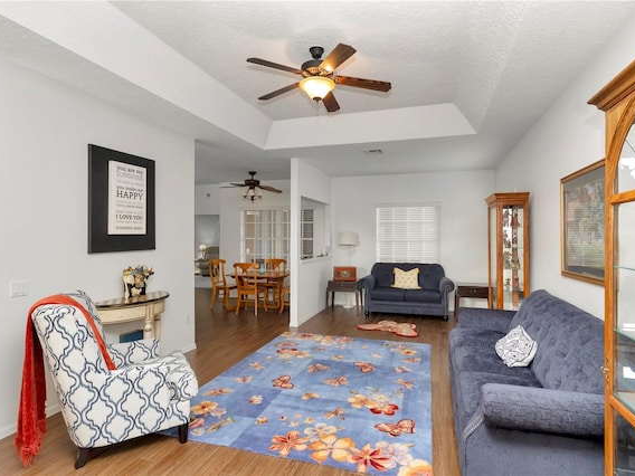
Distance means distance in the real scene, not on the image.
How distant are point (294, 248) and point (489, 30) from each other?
3.93 m

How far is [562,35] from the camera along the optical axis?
86.0 inches

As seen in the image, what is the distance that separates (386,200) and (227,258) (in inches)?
156

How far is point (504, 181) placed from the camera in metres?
5.63

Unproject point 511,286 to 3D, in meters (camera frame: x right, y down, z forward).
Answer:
(2.29, 0.57, 4.15)

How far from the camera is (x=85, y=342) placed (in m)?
2.13

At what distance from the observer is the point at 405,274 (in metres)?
6.61

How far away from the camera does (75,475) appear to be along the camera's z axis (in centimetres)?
214

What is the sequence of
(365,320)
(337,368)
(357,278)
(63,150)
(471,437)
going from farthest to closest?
(357,278), (365,320), (337,368), (63,150), (471,437)

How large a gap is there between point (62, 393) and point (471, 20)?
138 inches

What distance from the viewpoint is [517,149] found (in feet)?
15.7

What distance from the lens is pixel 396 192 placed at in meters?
7.17

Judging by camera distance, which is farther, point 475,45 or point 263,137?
point 263,137

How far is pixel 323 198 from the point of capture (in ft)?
23.0

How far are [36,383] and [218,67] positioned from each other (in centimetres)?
282

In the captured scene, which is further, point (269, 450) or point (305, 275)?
point (305, 275)

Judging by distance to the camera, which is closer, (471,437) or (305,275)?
(471,437)

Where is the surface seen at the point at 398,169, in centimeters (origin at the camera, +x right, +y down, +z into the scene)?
(151, -128, 658)

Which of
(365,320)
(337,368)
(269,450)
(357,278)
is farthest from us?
(357,278)

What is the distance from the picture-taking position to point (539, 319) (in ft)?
9.04

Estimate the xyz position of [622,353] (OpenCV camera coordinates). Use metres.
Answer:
(1.27, 0.48, 1.45)

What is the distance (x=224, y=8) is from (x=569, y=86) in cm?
275

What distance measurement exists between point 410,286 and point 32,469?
5510 millimetres
